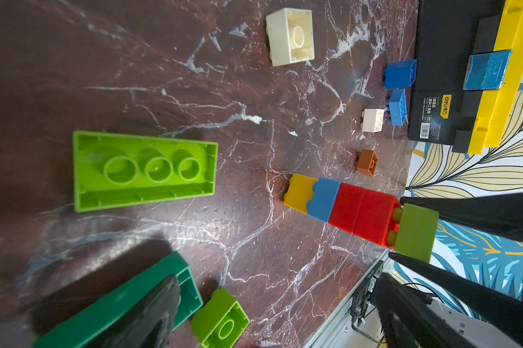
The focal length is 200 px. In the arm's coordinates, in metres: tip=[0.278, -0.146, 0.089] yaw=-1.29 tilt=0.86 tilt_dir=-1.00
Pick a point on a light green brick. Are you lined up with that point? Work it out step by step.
Light green brick: pixel (416, 233)
Going straight down, the gripper lands at: (200, 226)
Offset right in the image ≈ 0.084 m
Offset up in the image ≈ 0.003 m
Image right, in the arm's axes = (cos(yaw), sin(yaw)) = (cos(-1.29), sin(-1.29)) = (0.277, -0.961)
Image up, in the arm's axes = (-sin(yaw), cos(yaw)) = (0.961, 0.277)
Move = offset right · image right + offset up · image up = 0.084 · (0.277, -0.961) + 0.003 · (0.961, 0.277) = (0.026, -0.080) m
Target = tip + move = (0.278, -0.146) + (0.026, -0.080) = (0.304, -0.226) m
Length of the move = √(0.026² + (-0.080)²) = 0.084 m
Lined up (within 0.02 m)? 0.084 ≥ 0.02, so no
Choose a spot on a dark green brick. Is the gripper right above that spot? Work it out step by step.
Dark green brick: pixel (121, 296)
Going straight down, the gripper lands at: (200, 226)
Offset right in the image ≈ -0.050 m
Offset up in the image ≈ -0.012 m
Image right, in the arm's axes = (cos(yaw), sin(yaw)) = (cos(-1.29), sin(-1.29)) = (0.277, -0.961)
Image up, in the arm's axes = (-sin(yaw), cos(yaw)) = (0.961, 0.277)
Move = offset right · image right + offset up · image up = -0.050 · (0.277, -0.961) + (-0.012) · (0.961, 0.277) = (-0.025, 0.045) m
Target = tip + move = (0.278, -0.146) + (-0.025, 0.045) = (0.253, -0.101) m
Length of the move = √((-0.025)² + 0.045²) = 0.051 m
Lined up (within 0.02 m)? 0.051 ≥ 0.02, so no
